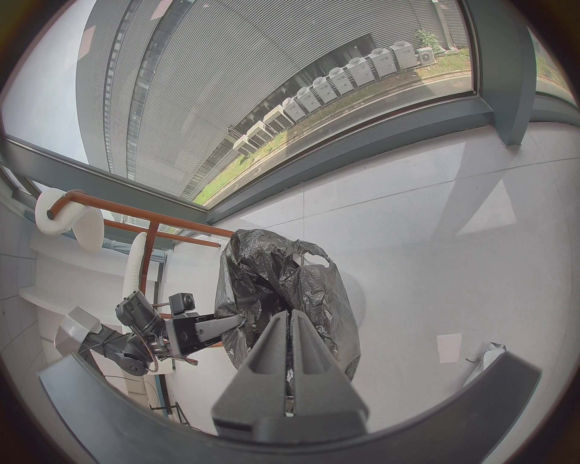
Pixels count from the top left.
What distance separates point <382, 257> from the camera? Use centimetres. ~33.8 cm.
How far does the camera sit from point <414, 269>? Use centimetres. ~28.3 cm.
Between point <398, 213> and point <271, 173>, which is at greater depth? Point <271, 173>.
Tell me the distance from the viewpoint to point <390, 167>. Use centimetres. ~36.8 cm.
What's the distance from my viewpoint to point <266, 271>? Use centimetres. ~17.9 cm.
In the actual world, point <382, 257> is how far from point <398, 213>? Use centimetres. ~11.7 cm.
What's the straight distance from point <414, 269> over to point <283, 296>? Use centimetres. ~30.6 cm.
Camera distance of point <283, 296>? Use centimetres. ~17.2 cm.
